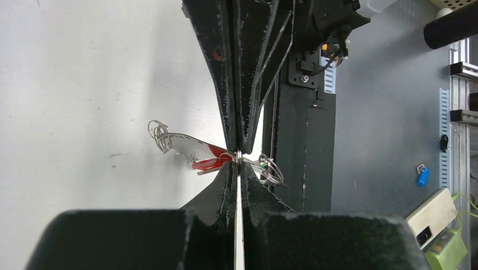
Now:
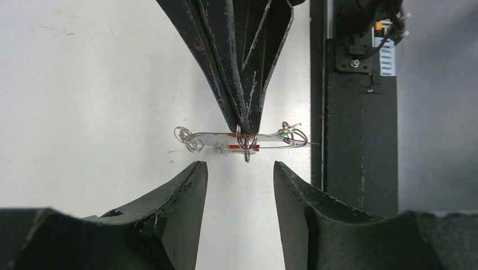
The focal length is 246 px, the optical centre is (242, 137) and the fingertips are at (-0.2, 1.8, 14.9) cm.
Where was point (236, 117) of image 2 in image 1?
[238, 136]
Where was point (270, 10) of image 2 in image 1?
[282, 36]
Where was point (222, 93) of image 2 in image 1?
[231, 110]
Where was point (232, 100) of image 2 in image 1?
[240, 119]
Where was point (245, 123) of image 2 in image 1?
[247, 143]
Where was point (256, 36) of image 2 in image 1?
[269, 56]
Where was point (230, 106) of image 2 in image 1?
[235, 125]
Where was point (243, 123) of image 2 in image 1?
[245, 143]
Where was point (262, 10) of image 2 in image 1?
[278, 32]
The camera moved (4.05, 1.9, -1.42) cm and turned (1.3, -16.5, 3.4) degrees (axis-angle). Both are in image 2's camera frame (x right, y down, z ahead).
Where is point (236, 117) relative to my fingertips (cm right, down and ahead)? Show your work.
Same point in image 1: (238, 136)
Lens distortion: small
Without the rotation = (238, 136) rotated by (-1.3, 16.5, -3.4) degrees = (311, 140)
Shift in x = 311 - 236 = 75 px
Pixels from centre = 311 - 242 = 69 px
Depth = (focal length × move right - pixels from centre × move ahead) / shift = (246 × 4.05 - 69 × (-1.42)) / 75 = (996.3 - (-97.98)) / 75 = 1094.28 / 75 = 14.6 cm
Right of the camera = (x - centre x) × depth / focal length = (236 - 242) × 14.6 / 246 = -0.4 cm
Down from the camera = (y - centre y) × depth / focal length = (117 - 137) × 14.6 / 246 = -1.2 cm
Offset = (right, down, depth) - fingertips = (-0.4, -1.2, 14.6) - (-0.2, 1.8, 14.9) = (-0.2, -3.0, -0.3) cm
Would the fingertips close on that exact spot? no
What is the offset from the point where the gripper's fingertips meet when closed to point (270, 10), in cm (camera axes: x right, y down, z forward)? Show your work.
Same point in image 1: (282, 36)
Lens distortion: small
Without the rotation = (282, 36) rotated by (-1.3, 16.5, -3.4) degrees = (353, 29)
Shift in x = 353 - 270 = 83 px
Pixels from centre = 353 - 242 = 111 px
Depth = (focal length × move right - pixels from centre × move ahead) / shift = (246 × 4.05 - 111 × (-1.42)) / 83 = (996.3 - (-157.62)) / 83 = 1153.92 / 83 = 13.9 cm
Right of the camera = (x - centre x) × depth / focal length = (270 - 242) × 13.9 / 246 = 1.6 cm
Down from the camera = (y - centre y) × depth / focal length = (10 - 137) × 13.9 / 246 = -7.2 cm
Offset = (right, down, depth) - fingertips = (1.6, -7.2, 13.9) - (-0.2, 1.8, 14.9) = (1.8, -9.0, -1.0) cm
Would the fingertips close on that exact spot? no
